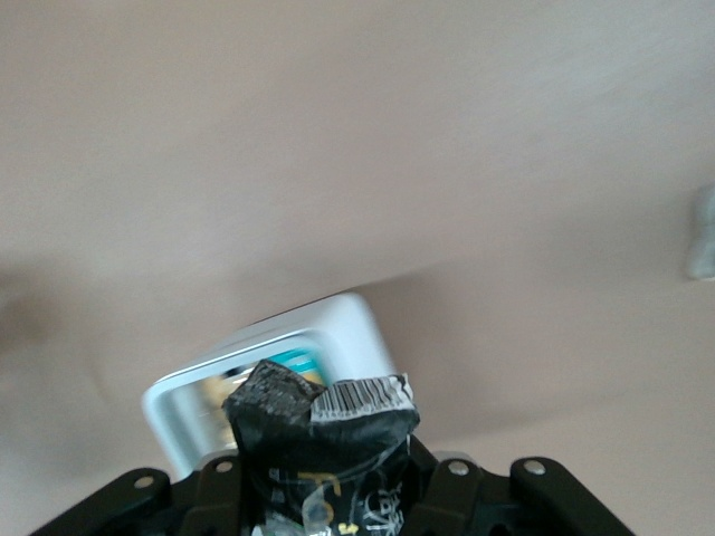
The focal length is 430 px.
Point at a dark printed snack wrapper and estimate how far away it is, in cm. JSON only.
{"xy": [326, 449], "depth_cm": 10.3}
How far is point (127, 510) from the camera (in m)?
0.098
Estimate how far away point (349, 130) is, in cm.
35.3
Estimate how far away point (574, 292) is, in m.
0.347
